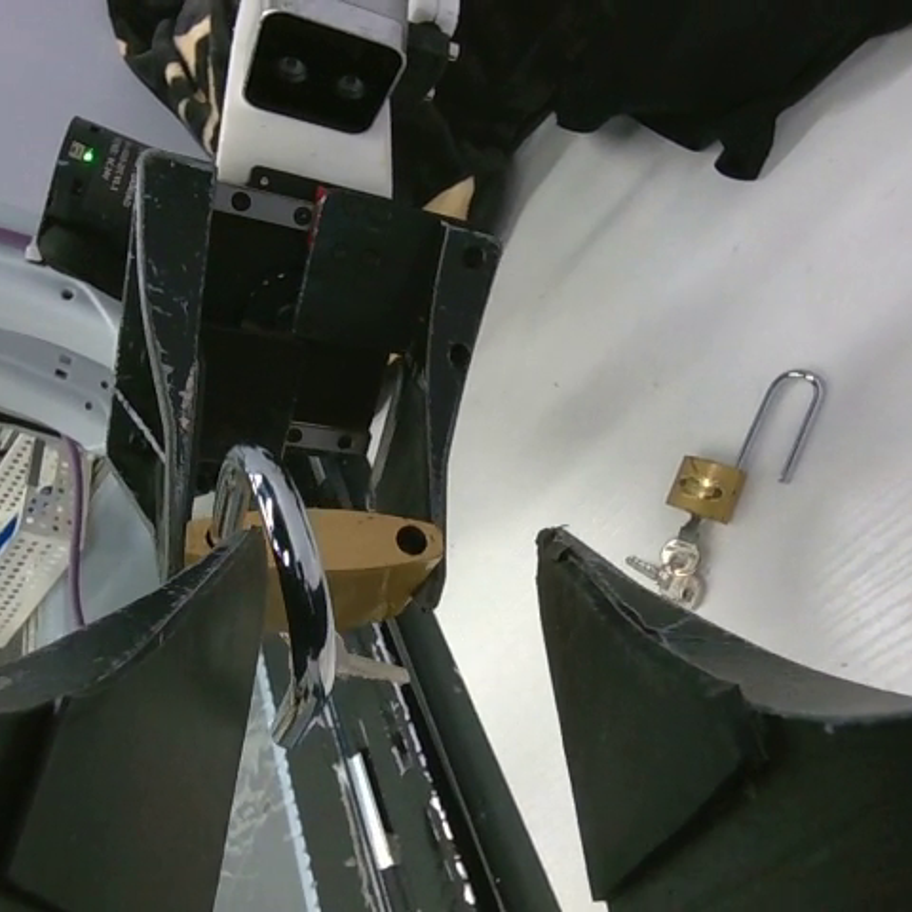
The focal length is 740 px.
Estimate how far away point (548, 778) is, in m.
0.371
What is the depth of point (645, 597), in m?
0.105
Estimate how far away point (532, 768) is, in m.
0.379
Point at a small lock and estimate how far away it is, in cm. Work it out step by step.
Position in the image: (707, 485)
Edge pixels: (674, 477), (737, 499)
Span in pixels = sqrt((737 - 674)**2 + (499 - 477)**2) = 67 px
Physical span ~ 3.1 cm
Distance from the camera = focal length * physical span / span in pixels = 740 * 3.1 / 67 = 34.2 cm
